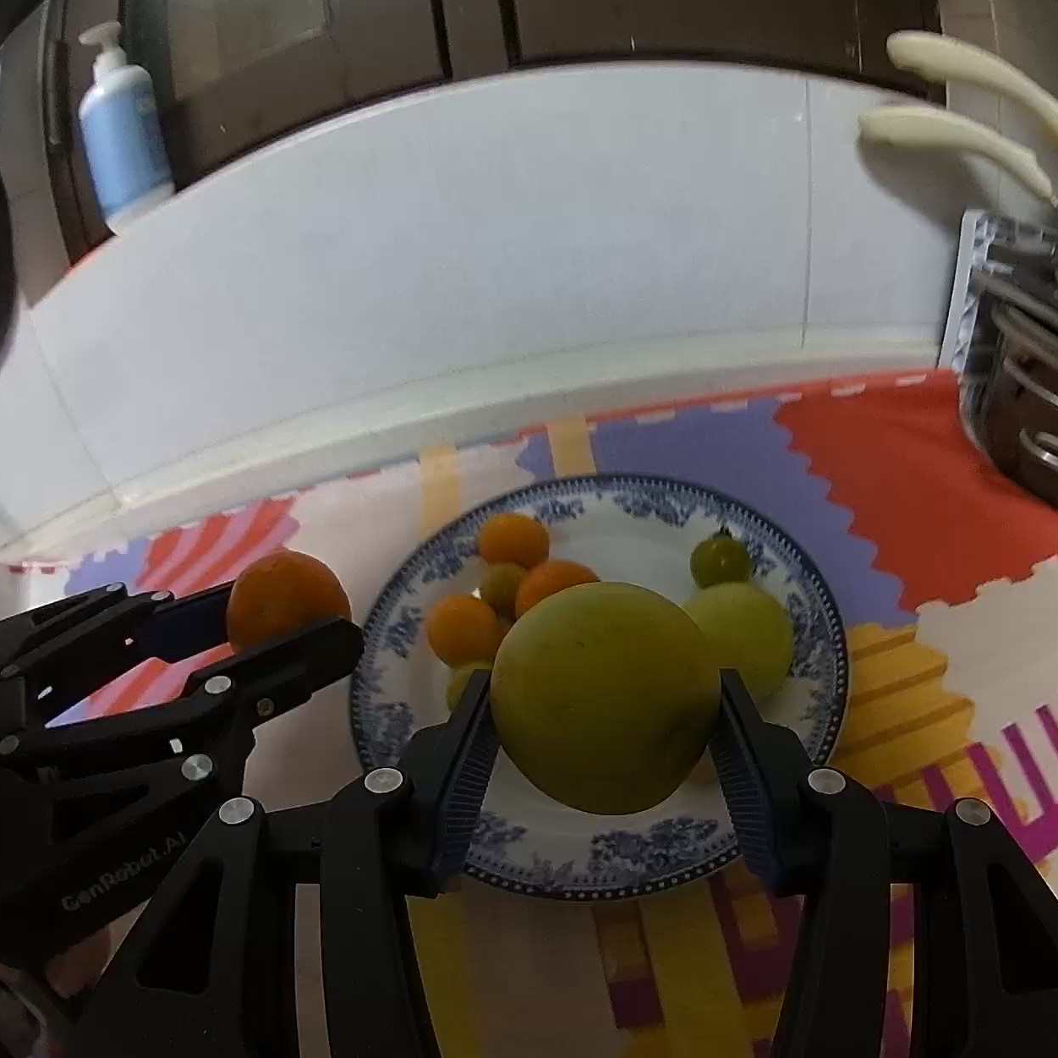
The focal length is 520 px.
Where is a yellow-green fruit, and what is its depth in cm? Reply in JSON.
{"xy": [603, 677], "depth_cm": 8.9}
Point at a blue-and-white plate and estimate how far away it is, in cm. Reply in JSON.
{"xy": [636, 529], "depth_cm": 27.2}
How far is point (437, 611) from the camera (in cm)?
21.5
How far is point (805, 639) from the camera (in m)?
0.21
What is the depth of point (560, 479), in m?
0.30
